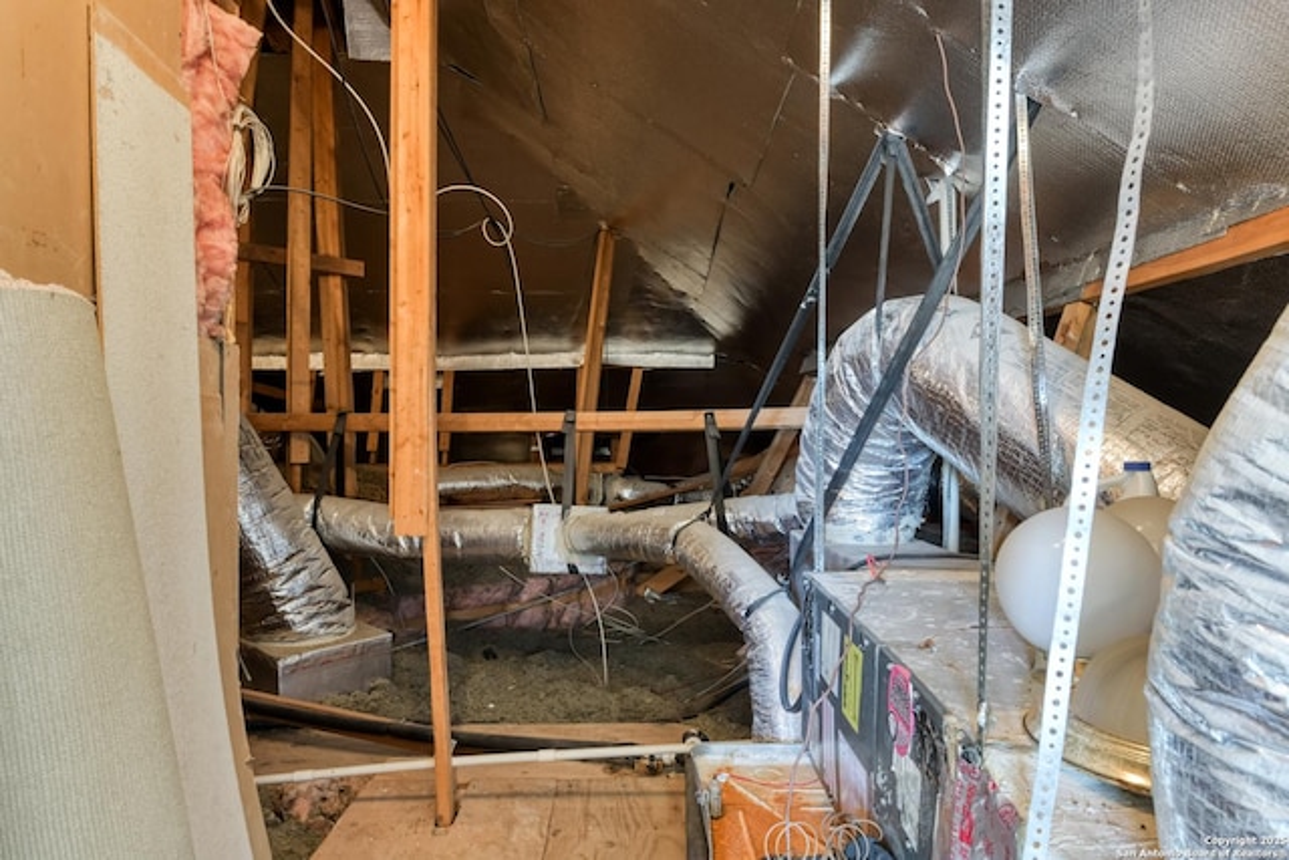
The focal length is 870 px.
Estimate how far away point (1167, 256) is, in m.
1.650
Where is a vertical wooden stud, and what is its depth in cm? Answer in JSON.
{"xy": [333, 248], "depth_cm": 360.6}
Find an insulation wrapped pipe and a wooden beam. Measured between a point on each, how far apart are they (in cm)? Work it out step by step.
Insulation wrapped pipe: pixel (625, 544), depth ~ 307.8 cm
Wooden beam: pixel (542, 421), depth ~ 319.0 cm
Offset across the image ~ 53.5 cm
Depth offset = 319.0 - 307.8 = 11.2 cm
Distance = sqrt(offset across the image**2 + depth offset**2) = sqrt(53.5**2 + 11.2**2) = 54.7 cm
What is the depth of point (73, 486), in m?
1.034
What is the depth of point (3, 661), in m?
0.979
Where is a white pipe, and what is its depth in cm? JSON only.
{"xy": [482, 762], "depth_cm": 229.5}
